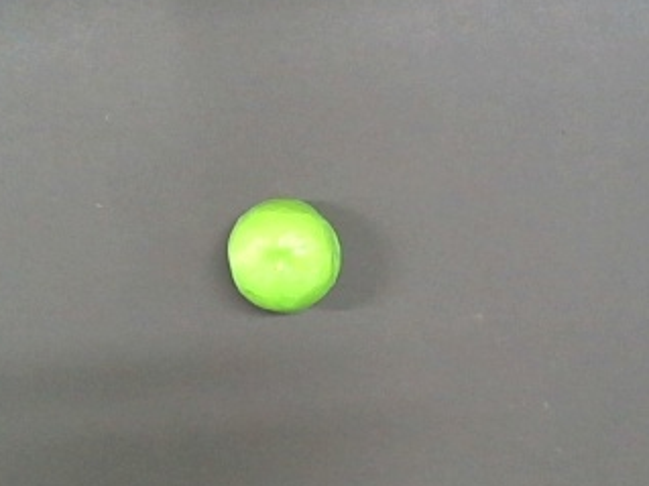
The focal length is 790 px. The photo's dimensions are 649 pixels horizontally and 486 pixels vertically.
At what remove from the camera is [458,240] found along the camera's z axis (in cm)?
57.7

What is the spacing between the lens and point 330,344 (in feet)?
1.944

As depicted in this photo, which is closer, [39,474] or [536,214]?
[536,214]

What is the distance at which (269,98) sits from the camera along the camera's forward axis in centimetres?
56.7

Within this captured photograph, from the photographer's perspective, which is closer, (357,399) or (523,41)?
(523,41)

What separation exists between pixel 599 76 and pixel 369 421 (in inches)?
12.01

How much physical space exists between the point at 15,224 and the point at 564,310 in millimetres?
413

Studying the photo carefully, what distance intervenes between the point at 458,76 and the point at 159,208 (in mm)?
236

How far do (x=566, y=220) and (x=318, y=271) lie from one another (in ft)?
0.621

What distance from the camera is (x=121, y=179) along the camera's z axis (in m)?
0.580

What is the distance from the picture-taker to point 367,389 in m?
0.597

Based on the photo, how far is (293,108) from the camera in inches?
22.34

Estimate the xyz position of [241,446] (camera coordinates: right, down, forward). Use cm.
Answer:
(-6.4, 15.8, 60.8)

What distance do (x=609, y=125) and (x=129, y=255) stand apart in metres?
0.362

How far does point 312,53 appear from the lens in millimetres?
561

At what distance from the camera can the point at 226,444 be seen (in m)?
0.608

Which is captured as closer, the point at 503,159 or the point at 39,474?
the point at 503,159

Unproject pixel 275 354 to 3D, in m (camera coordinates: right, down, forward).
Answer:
(-0.037, 0.085, 0.596)

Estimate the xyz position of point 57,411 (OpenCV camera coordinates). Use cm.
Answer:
(-20.6, 13.1, 60.9)

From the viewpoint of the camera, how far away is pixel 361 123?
22.33 inches

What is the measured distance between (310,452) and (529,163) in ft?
0.900
